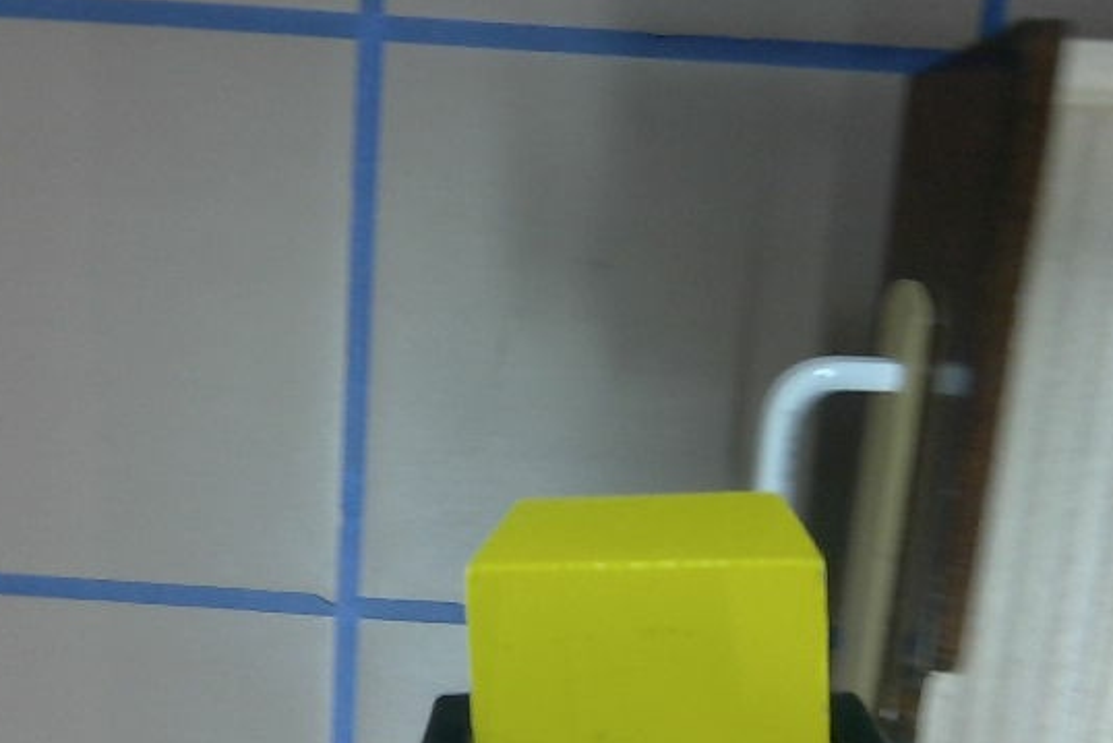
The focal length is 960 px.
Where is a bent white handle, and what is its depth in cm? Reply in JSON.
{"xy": [828, 375], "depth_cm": 34.4}
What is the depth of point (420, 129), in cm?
37.3
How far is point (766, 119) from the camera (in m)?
0.37
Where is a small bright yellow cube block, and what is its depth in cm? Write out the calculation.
Pixel: (650, 630)
Edge pixels: (471, 698), (825, 693)
Apparent size = √((825 - 471)² + (698 - 693)²) = 354 px
Real size ≈ 4.8 cm
Distance = focal length · real size / apparent size = 960 · 4.8 / 354 = 13.0 cm
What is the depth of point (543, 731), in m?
0.13
